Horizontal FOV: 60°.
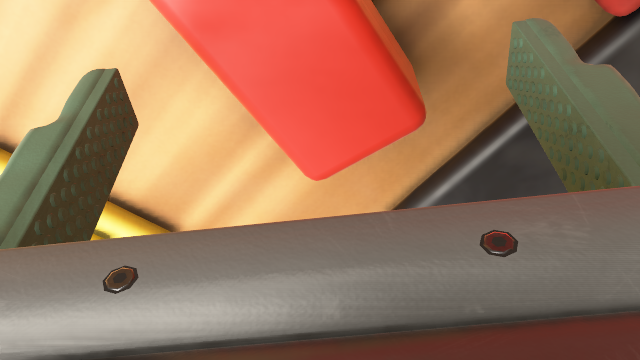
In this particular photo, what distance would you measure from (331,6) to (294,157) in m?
0.066

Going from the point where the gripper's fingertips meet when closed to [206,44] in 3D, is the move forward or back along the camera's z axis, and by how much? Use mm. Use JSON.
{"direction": "forward", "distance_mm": 36}

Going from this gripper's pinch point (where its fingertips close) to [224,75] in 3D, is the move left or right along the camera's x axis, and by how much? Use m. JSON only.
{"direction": "left", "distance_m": 0.034}

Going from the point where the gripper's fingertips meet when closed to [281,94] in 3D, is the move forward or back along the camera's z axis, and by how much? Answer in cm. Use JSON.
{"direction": "forward", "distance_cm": 4.9}

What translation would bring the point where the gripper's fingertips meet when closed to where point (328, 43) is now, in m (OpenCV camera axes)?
(0.004, -0.018, 0.036)

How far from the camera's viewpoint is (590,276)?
0.216 feet

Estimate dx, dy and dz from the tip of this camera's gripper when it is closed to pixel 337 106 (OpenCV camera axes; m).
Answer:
(0.008, 0.002, 0.053)

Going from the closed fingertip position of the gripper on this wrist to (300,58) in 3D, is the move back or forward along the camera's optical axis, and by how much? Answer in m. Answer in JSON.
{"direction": "forward", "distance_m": 0.040}

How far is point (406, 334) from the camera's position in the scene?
0.207 feet

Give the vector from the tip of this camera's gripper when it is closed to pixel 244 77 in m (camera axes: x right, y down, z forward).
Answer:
(-0.027, -0.008, 0.044)

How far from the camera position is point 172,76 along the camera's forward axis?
10.22 inches

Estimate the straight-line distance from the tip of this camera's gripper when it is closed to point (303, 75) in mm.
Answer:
45

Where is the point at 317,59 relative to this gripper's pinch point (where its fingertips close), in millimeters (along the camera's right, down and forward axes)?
(0, -13, 40)

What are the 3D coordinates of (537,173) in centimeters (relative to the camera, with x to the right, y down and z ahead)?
(10.9, -0.3, 27.7)

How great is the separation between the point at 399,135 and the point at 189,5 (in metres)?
0.094

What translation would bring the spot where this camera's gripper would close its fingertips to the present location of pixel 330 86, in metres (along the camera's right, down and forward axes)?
(0.005, -0.005, 0.047)

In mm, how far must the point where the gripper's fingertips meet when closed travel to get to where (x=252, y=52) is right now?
47

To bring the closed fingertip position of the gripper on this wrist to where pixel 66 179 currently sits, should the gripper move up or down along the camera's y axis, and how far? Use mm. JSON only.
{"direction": "down", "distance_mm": 30}

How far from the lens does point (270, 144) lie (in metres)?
0.285

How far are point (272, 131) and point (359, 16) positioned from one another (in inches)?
2.25
